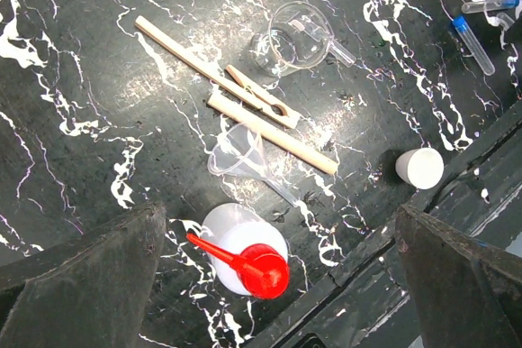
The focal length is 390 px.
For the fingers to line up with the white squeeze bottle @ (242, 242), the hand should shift 0.029 m left.
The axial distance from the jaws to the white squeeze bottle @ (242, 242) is 0.058 m.
